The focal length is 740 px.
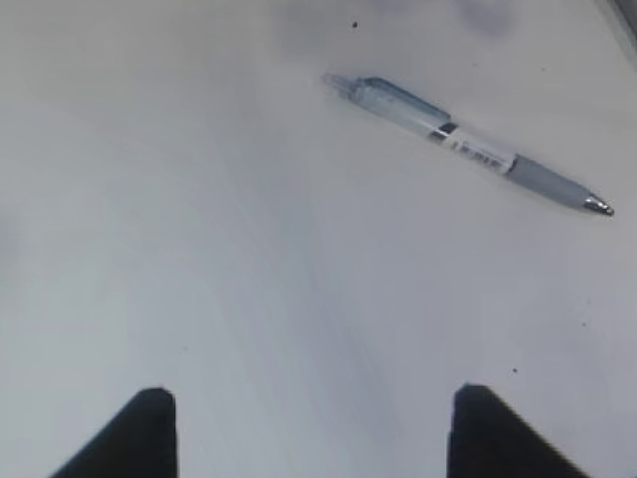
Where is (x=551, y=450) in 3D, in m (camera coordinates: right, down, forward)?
(0.029, 0.027, 0.095)

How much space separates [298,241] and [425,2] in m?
0.13

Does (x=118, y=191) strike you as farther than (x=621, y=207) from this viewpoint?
No

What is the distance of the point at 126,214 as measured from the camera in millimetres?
341

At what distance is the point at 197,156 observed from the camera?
1.135 feet

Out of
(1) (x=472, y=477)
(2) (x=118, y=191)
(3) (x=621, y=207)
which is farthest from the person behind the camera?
(3) (x=621, y=207)

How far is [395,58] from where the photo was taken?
0.36 meters

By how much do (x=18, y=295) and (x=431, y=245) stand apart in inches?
7.56

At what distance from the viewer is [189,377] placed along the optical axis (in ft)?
1.12

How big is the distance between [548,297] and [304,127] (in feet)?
0.47

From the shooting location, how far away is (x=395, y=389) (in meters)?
0.35

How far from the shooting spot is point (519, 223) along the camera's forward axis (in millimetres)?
362

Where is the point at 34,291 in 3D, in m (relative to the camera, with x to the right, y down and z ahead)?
(-0.129, 0.024, 0.334)

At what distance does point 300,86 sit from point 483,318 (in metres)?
0.14

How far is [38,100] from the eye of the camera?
0.34 metres

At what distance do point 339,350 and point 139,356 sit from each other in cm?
9.2

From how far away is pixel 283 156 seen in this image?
35.1cm

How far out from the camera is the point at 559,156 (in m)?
0.37

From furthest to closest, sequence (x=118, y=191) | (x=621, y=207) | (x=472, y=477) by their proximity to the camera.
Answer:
(x=621, y=207) → (x=118, y=191) → (x=472, y=477)

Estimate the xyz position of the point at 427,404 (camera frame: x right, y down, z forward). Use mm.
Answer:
(52, 78, 353)

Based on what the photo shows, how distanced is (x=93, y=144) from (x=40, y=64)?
0.04 metres

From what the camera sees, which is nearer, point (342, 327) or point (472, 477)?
point (472, 477)
